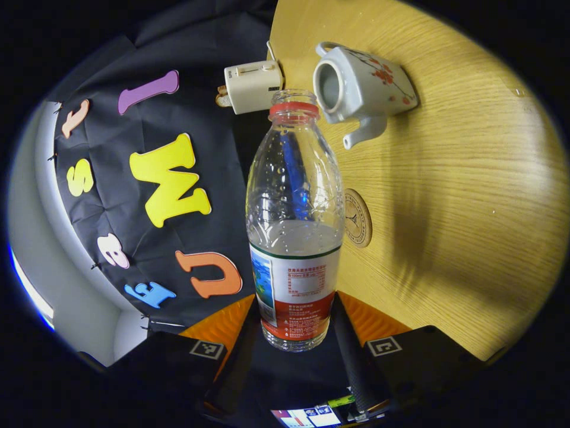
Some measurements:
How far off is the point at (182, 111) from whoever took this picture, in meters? About 0.499m.
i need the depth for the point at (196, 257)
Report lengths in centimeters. About 68.6cm.
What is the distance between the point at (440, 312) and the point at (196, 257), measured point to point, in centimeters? About 77.2cm.
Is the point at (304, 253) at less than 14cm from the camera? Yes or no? Yes.
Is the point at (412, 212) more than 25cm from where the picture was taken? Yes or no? No.
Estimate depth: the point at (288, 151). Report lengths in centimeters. About 9.2cm.
